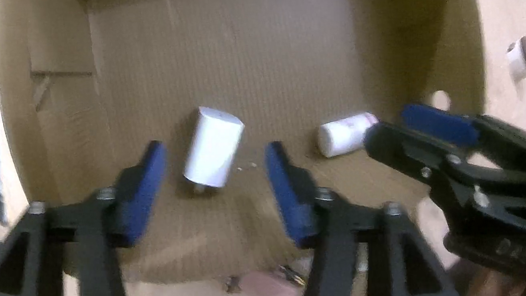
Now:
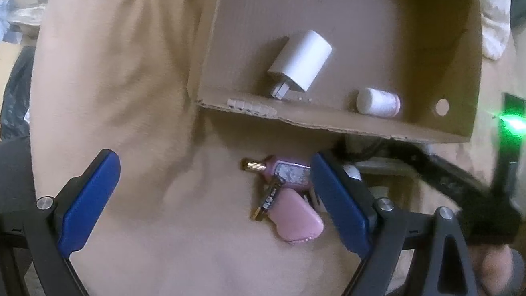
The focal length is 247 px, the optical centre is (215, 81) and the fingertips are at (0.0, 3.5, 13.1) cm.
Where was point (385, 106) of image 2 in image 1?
[355, 138]
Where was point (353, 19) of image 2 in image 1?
[287, 39]
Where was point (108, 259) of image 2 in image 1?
out of view
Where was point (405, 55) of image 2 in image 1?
[380, 44]
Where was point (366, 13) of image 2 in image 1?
[305, 20]
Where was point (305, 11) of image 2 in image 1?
[216, 63]
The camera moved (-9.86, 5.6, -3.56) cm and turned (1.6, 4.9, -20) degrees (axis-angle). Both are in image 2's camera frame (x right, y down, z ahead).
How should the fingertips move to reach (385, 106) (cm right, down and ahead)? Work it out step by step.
Match in image 1: (355, 138)
Lens distortion: too large to triangulate
Depth ≈ 20.4 cm
Right of the camera ≈ 17.0 cm
Down from the camera ≈ 2.5 cm
Offset = (right, down, depth) - fingertips = (17.0, 2.5, 20.4) - (0.0, 3.5, 13.1) = (17.0, -1.0, 7.3) cm
Between the fingers? no
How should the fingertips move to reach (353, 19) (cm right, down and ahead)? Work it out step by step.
Match in image 1: (287, 39)
Lens distortion: too large to triangulate
Depth ≈ 22.3 cm
Right of the camera ≈ 14.4 cm
Down from the camera ≈ -6.4 cm
Offset = (right, down, depth) - fingertips = (14.4, -6.4, 22.3) - (0.0, 3.5, 13.1) = (14.4, -9.9, 9.2) cm
Between the fingers? no
